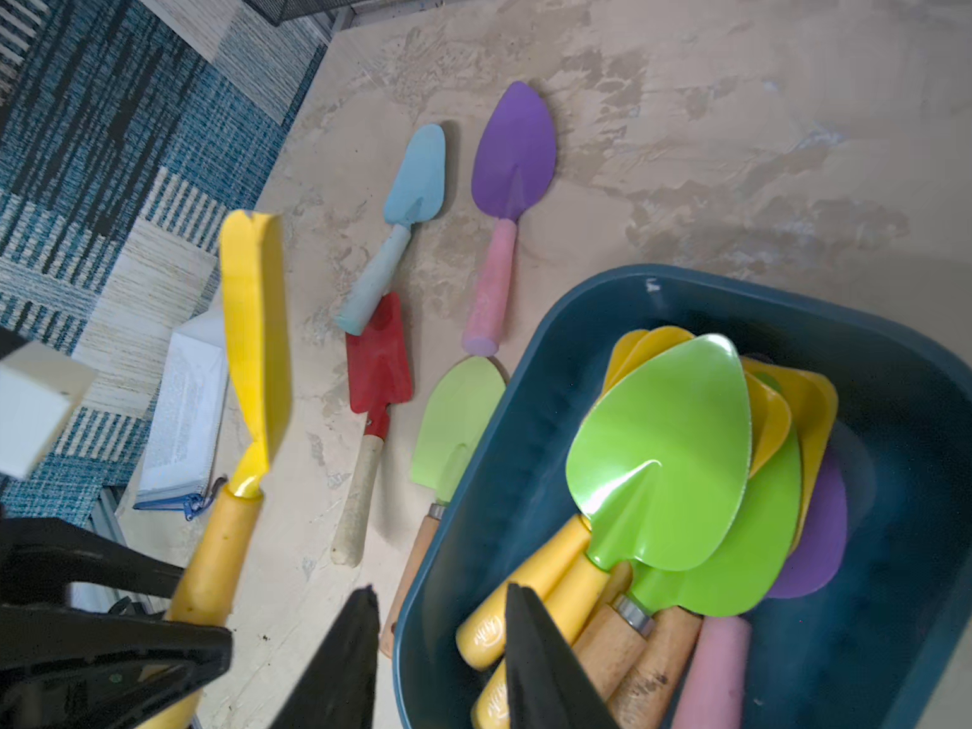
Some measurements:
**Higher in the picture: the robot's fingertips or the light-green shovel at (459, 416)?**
The light-green shovel at (459, 416).

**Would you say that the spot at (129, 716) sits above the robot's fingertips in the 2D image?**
No.

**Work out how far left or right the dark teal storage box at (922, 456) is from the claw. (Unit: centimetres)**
Right: 18.6cm.

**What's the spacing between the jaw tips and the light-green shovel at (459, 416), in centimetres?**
Roughly 21.9cm.

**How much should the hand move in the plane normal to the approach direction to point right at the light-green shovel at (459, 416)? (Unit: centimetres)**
Right: 1.4cm / down: 7.9cm.

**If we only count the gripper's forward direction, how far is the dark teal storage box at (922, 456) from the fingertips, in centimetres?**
Roughly 7.2cm.

